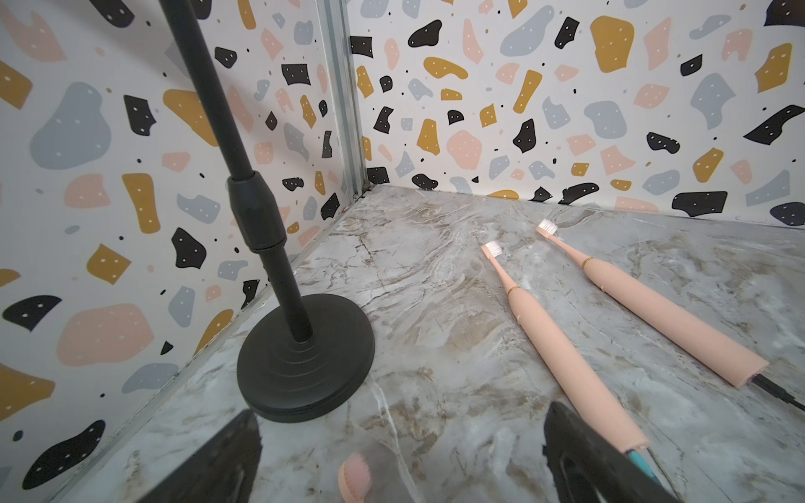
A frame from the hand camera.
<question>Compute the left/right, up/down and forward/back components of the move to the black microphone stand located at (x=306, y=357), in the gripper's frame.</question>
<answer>left: 7.3 cm; down: 7.8 cm; forward: 10.7 cm</answer>
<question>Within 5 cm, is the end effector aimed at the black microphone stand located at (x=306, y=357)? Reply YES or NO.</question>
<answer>NO</answer>
